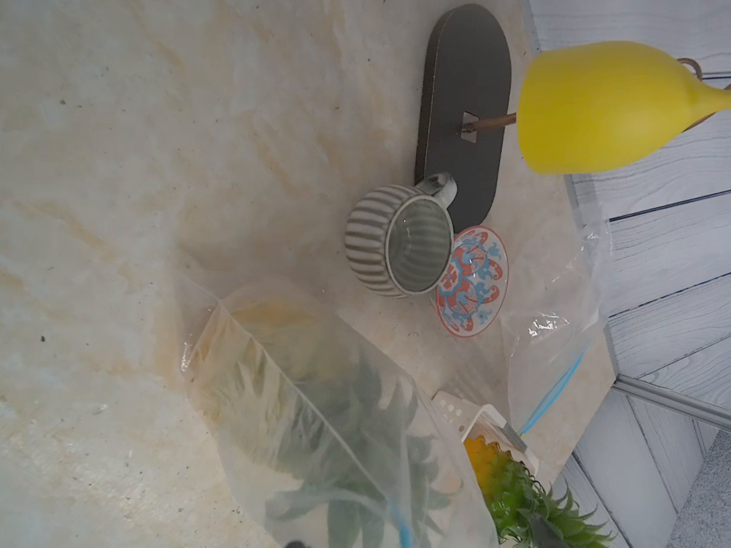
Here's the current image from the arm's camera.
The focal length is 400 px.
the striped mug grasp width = 10.7cm
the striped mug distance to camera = 38.0cm
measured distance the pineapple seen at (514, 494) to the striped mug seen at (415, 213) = 34.0cm
